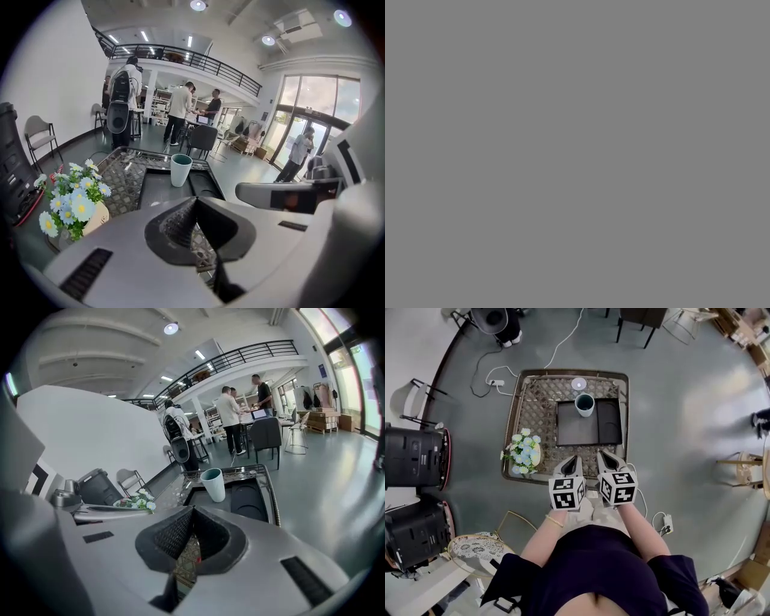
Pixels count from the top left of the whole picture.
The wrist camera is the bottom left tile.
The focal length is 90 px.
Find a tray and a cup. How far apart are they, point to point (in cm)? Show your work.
Tray: pixel (248, 500), depth ≈ 26.2 cm
Cup: pixel (213, 484), depth ≈ 29.1 cm
Gap across the image ≈ 12.6 cm
Depth gap = 29.1 - 26.2 = 2.9 cm
Straight-line distance = √(gap across the image² + depth gap²) = √(12.6² + 2.9²) = 12.9 cm
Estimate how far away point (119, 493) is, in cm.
123.2
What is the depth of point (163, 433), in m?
3.117
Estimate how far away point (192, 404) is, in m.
4.048
